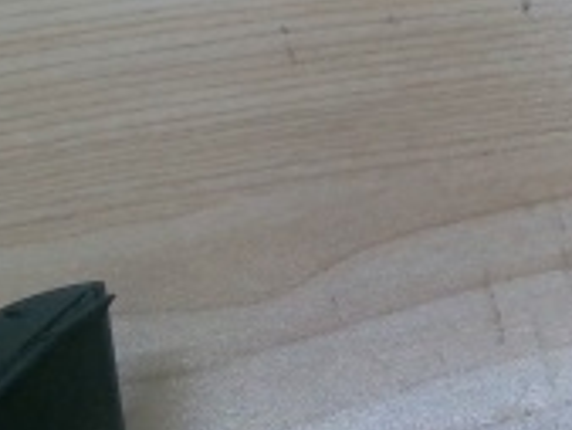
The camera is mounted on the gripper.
[request] am i right that the spot at pixel (526, 113) is further from camera than the spot at pixel (110, 394)
(yes/no)
[reply] yes
[request] Tell me the distance from the viewpoint to the spot at pixel (309, 120). (Unit: mm)
[reply] 123 millimetres.
[request] Based on this photo, what's the distance between the spot at pixel (397, 221) and the spot at pixel (550, 49) in mm?
[reply] Looks like 44 millimetres.
[request] If I'm looking through this camera, how far away is the spot at pixel (397, 221) in mm?
[reply] The camera is 111 millimetres from the spot at pixel (397, 221).
[request] Tell me the distance between the spot at pixel (526, 113) and the spot at pixel (418, 286). (Unit: mm)
[reply] About 36 millimetres.
[request] In this picture, how far from the camera is the spot at pixel (418, 286) in mm?
[reply] Roughly 105 millimetres.
[request] Say the depth of the spot at pixel (550, 49). (Unit: mm)
[reply] I'd estimate 125 millimetres.
[request] camera to the spot at pixel (211, 126) distance pls
(Unit: mm)
[reply] 125 millimetres or so.
